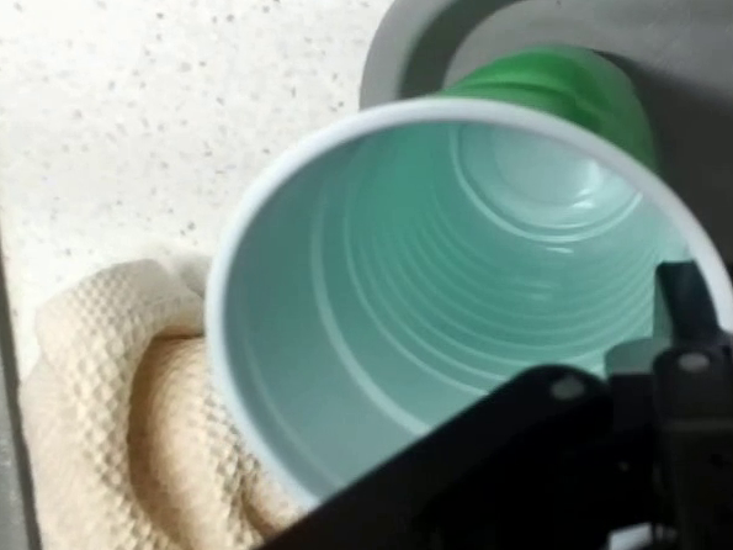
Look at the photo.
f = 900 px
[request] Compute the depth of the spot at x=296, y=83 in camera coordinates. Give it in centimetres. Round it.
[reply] 29 centimetres
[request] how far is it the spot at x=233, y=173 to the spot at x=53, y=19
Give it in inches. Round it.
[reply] 3 inches
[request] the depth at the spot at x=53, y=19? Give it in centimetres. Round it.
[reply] 30 centimetres
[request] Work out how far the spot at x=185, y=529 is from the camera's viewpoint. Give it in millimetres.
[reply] 301 millimetres
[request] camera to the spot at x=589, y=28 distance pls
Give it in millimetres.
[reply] 243 millimetres
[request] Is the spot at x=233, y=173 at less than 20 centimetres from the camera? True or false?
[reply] false
